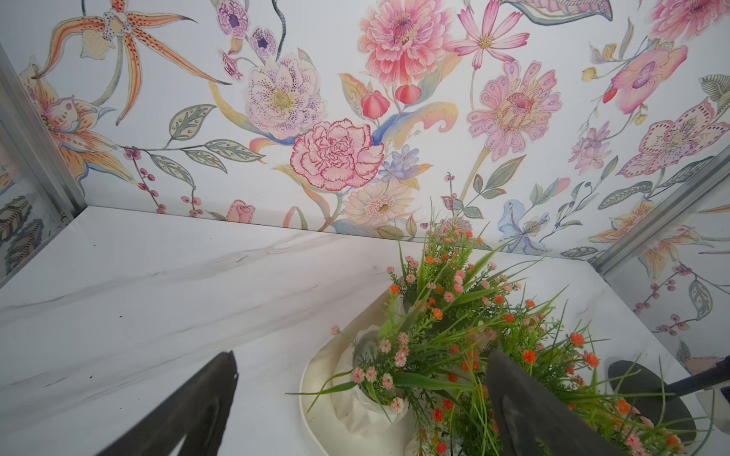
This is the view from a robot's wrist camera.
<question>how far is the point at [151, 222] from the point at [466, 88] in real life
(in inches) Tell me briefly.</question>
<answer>~22.0 inches</answer>
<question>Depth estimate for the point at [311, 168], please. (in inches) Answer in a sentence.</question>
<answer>I'd estimate 17.6 inches.</answer>
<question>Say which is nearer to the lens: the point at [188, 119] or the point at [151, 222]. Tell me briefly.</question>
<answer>The point at [188, 119].</answer>
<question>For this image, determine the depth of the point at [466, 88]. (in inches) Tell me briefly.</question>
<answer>Close to 15.1 inches.</answer>
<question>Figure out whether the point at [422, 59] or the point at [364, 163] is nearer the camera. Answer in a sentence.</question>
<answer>The point at [422, 59] is closer.</answer>
